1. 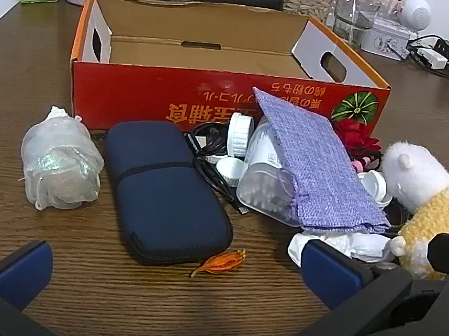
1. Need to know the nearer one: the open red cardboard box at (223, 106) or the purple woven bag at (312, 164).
the purple woven bag
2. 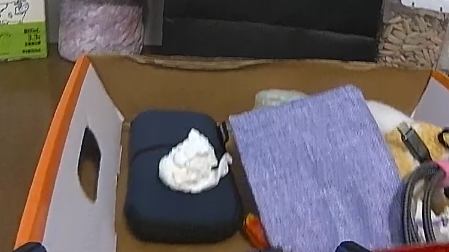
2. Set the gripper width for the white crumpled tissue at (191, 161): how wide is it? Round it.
~0.03 meters
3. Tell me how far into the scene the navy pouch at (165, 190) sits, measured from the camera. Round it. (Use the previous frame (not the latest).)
~0.28 meters
